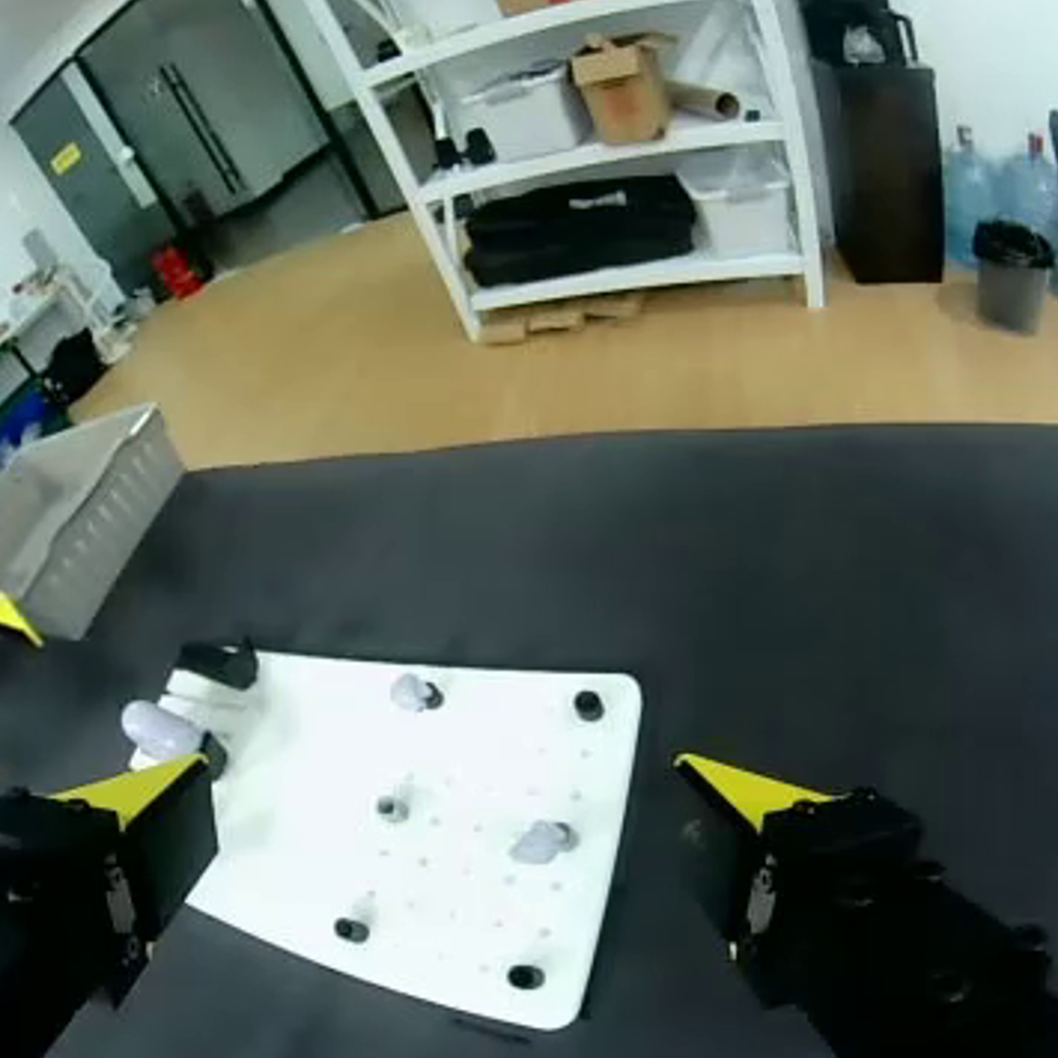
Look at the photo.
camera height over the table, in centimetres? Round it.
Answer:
26 cm.
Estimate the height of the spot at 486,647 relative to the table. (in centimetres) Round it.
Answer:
0 cm.
